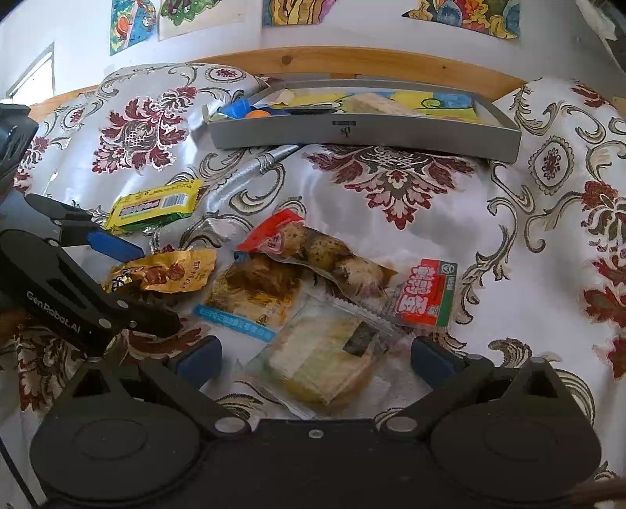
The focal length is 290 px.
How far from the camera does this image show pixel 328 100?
43.6 cm

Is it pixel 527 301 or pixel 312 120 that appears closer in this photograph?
pixel 527 301

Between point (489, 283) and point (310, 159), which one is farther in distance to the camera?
point (310, 159)

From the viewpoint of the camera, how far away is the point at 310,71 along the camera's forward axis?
44.3cm

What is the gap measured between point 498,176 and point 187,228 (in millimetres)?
279

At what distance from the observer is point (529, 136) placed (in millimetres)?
253

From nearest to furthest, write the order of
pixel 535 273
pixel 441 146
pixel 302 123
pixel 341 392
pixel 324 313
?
pixel 341 392, pixel 324 313, pixel 535 273, pixel 441 146, pixel 302 123

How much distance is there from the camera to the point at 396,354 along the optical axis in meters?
0.144

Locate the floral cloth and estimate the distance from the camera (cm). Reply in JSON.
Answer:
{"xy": [430, 203], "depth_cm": 21.6}

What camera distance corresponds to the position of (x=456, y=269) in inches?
6.86

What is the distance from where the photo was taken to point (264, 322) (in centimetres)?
17.3

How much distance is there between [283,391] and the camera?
12.1 cm

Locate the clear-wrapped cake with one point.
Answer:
[325, 364]

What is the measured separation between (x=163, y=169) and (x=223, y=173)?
0.083 metres

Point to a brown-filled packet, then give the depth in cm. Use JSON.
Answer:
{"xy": [254, 289], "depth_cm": 19.1}

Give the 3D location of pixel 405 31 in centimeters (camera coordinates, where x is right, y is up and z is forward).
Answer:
(16.9, 45.4, 39.9)

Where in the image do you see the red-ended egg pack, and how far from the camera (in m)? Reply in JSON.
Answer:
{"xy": [344, 266], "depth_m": 0.176}

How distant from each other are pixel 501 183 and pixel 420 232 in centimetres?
10.0

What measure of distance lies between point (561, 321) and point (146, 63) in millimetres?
951

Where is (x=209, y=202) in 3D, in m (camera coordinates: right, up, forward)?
(-0.090, 0.057, 0.230)

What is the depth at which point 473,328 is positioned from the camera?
0.152 m
